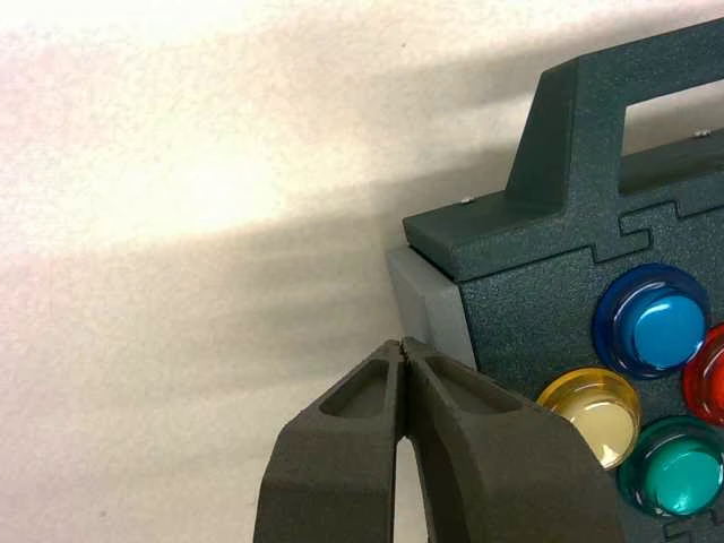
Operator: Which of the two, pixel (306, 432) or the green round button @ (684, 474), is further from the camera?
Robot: Of pixel (306, 432) and the green round button @ (684, 474), the one farther from the camera is the green round button @ (684, 474).
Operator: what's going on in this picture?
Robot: a dark gripper is pointing down near the corner of a dark teal box with a handle and colourful round buttons, on a pale surface.
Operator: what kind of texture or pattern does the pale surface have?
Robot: it has a faint, mottled speckle all over.
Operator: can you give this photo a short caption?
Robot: robot gripper beside a carry-handled box with bright buttons.
